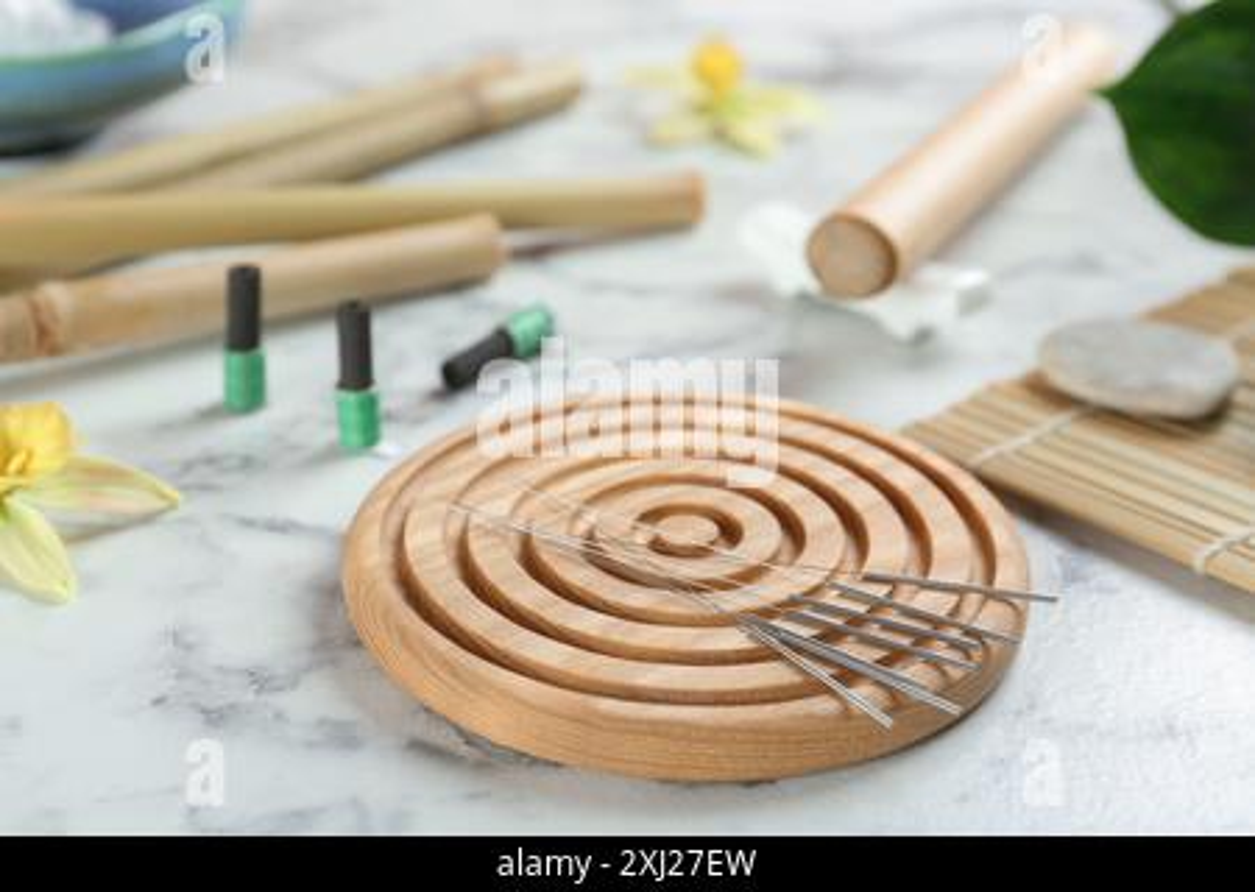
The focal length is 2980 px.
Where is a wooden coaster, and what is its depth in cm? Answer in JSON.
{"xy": [634, 628], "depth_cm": 44.0}
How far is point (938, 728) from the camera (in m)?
0.435
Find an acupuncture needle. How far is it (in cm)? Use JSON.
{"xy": [826, 575], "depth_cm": 45.4}
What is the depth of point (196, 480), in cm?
49.9
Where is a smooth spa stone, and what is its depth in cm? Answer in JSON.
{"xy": [1142, 369], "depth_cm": 51.3}
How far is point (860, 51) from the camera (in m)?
0.709
